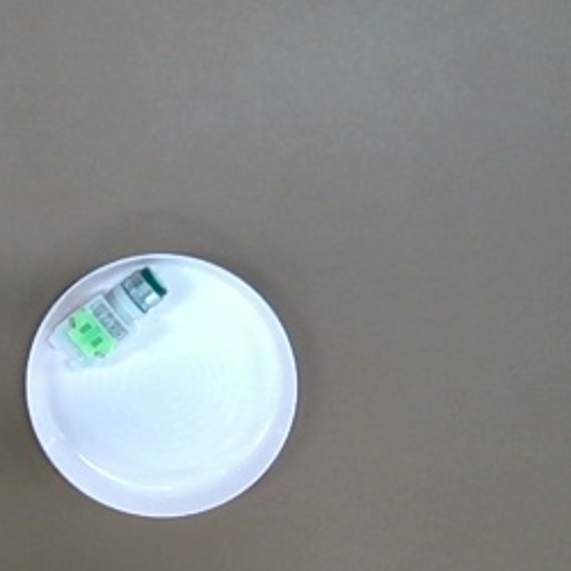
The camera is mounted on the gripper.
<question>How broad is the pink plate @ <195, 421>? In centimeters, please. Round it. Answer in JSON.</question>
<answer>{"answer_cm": 19}</answer>
